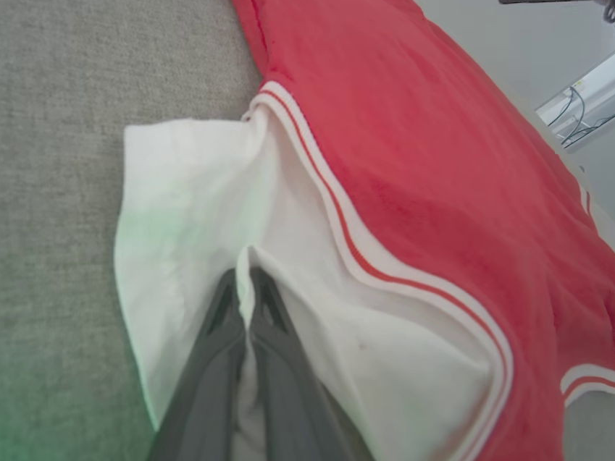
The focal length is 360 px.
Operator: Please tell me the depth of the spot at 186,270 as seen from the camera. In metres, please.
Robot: 0.088 meters.
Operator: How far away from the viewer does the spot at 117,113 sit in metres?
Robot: 0.097 meters.
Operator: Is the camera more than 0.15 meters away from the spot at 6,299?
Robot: No.
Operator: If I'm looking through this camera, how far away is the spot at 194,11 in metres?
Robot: 0.141 meters.
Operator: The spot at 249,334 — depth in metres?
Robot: 0.076 meters.
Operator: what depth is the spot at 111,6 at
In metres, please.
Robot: 0.115 meters.
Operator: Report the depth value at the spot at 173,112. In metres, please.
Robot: 0.110 meters.
